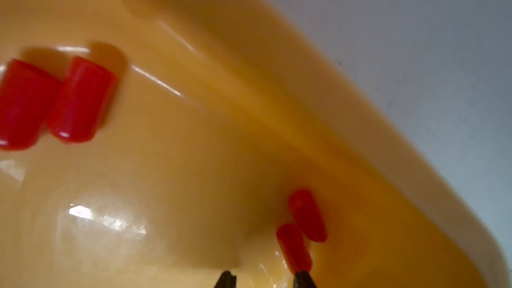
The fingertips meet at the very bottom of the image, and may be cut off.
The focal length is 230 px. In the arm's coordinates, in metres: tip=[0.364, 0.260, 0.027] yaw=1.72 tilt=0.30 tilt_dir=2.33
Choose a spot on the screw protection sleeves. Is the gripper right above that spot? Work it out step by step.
Screw protection sleeves: pixel (294, 247)
Where the gripper would land: (258, 266)
Offset right in the picture ≈ 0.015 m
Offset up in the picture ≈ 0.009 m
Picture right, in the arm's axes = (cos(yaw), sin(yaw)) = (cos(1.72), sin(1.72)) = (-0.149, 0.989)
Picture up, in the arm's axes = (-sin(yaw), cos(yaw)) = (-0.989, -0.149)
Move = offset right · picture right + offset up · picture up = 0.015 · (-0.149, 0.989) + 0.009 · (-0.989, -0.149) = (-0.011, 0.013) m
Goal = tip + move = (0.364, 0.260) + (-0.011, 0.013) = (0.353, 0.273) m
Distance to move = √((-0.011)² + 0.013²) = 0.017 m
Lined up (within 0.02 m)? 0.017 < 0.02, so yes
